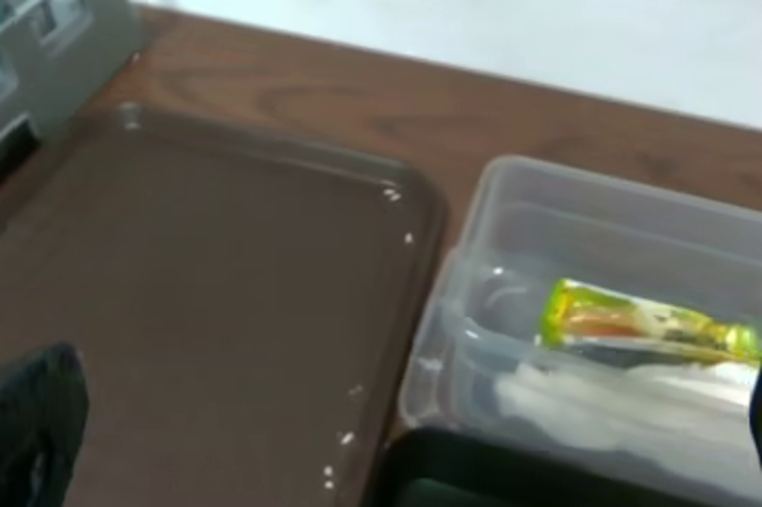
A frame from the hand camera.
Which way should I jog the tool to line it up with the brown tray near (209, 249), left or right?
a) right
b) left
b) left

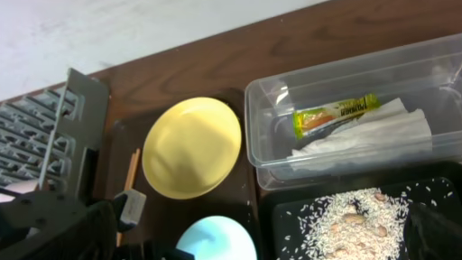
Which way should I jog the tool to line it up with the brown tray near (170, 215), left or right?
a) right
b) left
b) left

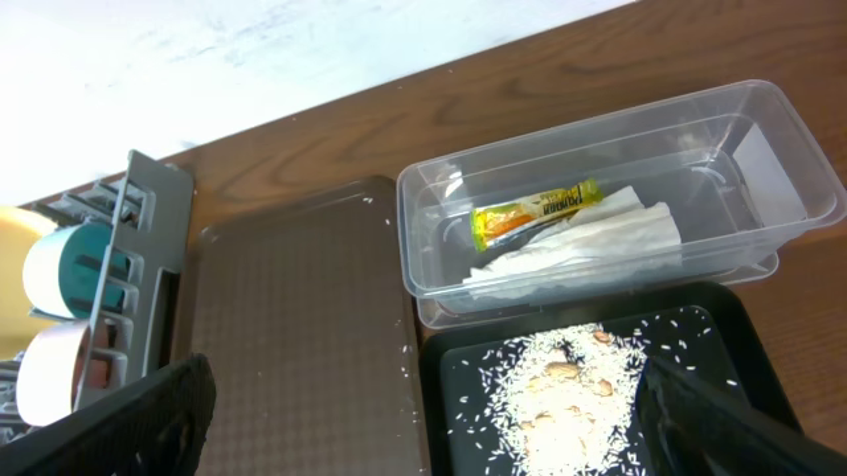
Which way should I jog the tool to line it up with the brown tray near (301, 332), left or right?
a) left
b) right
a) left

